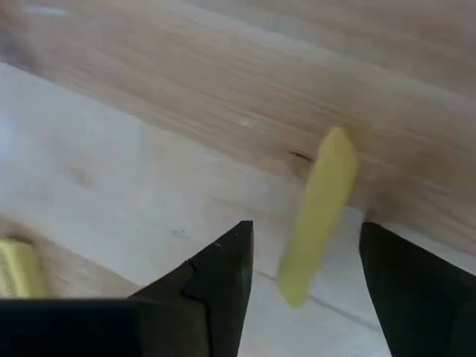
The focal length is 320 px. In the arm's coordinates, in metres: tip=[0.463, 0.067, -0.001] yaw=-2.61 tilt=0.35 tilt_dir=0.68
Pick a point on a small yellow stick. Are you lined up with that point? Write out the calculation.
Small yellow stick: at (318, 214)
Spot straight below the gripper: (312, 224)
Gap right in the picture: about 0.003 m
Gap up in the picture: about 0.004 m
Picture right, in the arm's axes = (cos(yaw), sin(yaw)) = (cos(-2.61), sin(-2.61)) = (-0.862, -0.507)
Picture up, in the arm's axes = (-sin(yaw), cos(yaw)) = (0.507, -0.862)
Move = gap right * picture right + gap up * picture up = 0.003 * (-0.862, -0.507) + 0.004 * (0.507, -0.862) = (-0.001, -0.005) m
Goal = tip + move = (0.463, 0.067) + (-0.001, -0.005) = (0.462, 0.062) m
Distance to move = sqrt((-0.001)^2 + (-0.005)^2) = 0.005 m
Lined up (within 0.02 m)? 0.005 < 0.02, so yes
